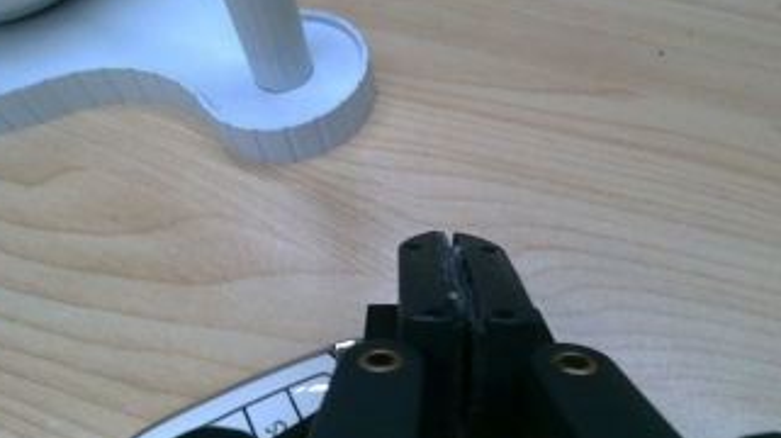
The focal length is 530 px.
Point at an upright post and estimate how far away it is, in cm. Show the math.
Pixel: (266, 27)
Edges: (236, 35), (299, 9)
Apparent size = sqrt((299 - 236)**2 + (35 - 9)**2) = 68 px
Physical size ~ 2.0 cm
Distance = focal length * physical size / apparent size = 530 * 2.0 / 68 = 15.6 cm
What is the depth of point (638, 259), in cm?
14.6
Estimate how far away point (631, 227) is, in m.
0.151
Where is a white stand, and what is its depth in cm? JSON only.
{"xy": [290, 115], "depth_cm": 16.4}
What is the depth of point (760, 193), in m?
0.154
